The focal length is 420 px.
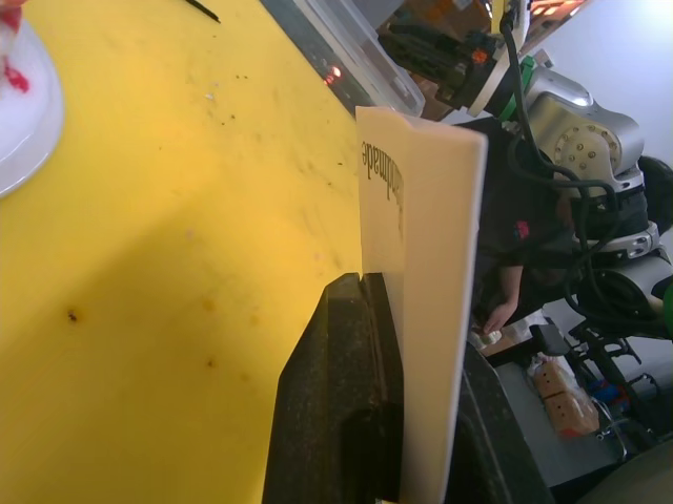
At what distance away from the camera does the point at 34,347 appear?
0.324 ft

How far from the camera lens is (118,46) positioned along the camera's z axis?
0.181 m

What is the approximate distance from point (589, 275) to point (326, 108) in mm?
263

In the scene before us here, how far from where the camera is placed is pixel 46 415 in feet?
0.308

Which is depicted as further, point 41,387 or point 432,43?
point 432,43

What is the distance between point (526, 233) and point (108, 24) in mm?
1045

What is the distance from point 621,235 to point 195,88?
0.346 m

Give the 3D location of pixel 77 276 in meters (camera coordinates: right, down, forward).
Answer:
(-0.073, 0.007, 0.115)

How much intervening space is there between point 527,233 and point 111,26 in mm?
1046

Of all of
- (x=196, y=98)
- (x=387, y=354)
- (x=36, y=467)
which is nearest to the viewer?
(x=387, y=354)

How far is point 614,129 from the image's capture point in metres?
0.308

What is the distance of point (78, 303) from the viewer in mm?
111

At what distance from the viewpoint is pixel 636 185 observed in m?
0.330

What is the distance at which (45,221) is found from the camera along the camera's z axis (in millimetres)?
117

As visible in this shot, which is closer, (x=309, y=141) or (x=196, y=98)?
(x=196, y=98)

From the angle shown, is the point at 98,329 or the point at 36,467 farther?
the point at 98,329

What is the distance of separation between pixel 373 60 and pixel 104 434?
432 millimetres

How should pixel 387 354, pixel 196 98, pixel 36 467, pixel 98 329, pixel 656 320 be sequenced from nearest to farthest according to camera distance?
pixel 387 354 → pixel 36 467 → pixel 98 329 → pixel 196 98 → pixel 656 320

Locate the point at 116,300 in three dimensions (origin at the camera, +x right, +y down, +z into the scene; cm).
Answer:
(-6.4, 1.4, 11.9)

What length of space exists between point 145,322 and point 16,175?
0.052m

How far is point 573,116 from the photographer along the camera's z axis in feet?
1.053

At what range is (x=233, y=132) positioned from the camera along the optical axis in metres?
0.214

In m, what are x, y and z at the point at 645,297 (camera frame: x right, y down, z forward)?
(0.246, 0.036, 0.329)
